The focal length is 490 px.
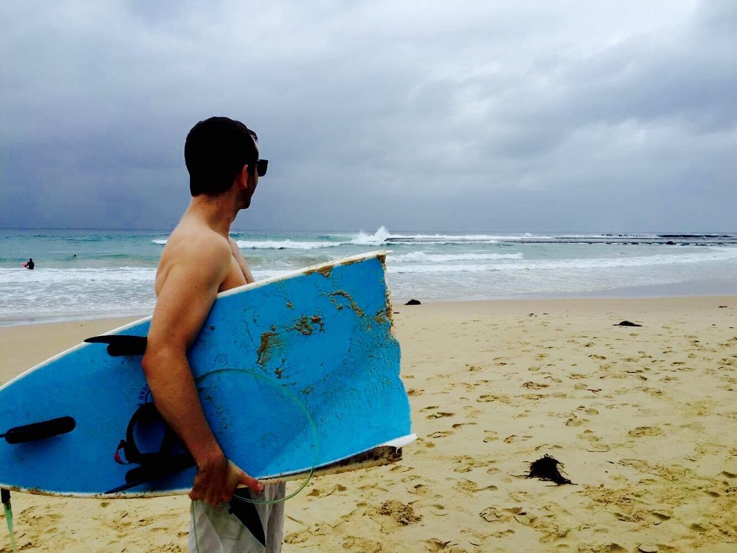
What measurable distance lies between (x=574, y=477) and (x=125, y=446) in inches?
102

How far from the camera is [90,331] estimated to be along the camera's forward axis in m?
7.59

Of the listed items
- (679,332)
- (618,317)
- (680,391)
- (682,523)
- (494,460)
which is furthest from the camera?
(618,317)

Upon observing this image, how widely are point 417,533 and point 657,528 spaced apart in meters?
1.19

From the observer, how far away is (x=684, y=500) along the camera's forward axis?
2.61 metres

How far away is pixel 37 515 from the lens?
2.87 meters

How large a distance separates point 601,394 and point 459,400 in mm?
1247

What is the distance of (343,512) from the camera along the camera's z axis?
2.75m

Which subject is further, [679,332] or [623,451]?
[679,332]

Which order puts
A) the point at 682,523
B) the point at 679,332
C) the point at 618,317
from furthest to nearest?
the point at 618,317, the point at 679,332, the point at 682,523

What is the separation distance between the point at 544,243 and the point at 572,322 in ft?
119

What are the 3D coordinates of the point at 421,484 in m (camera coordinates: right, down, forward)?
(0.33, 1.27, 2.97)

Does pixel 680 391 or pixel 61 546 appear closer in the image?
pixel 61 546

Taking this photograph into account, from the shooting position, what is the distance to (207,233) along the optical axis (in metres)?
1.26

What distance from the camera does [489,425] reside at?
12.3 feet

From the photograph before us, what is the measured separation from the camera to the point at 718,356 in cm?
541

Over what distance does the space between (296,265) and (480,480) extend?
19823mm

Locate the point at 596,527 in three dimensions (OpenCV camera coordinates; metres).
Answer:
(1.15, 1.26, 2.45)

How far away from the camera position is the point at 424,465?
126 inches

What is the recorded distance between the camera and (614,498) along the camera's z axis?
2.68m

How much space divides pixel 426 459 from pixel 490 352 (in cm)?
294

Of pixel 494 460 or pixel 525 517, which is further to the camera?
pixel 494 460

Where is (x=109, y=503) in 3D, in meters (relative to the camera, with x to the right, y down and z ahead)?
(-1.61, 1.41, 3.01)
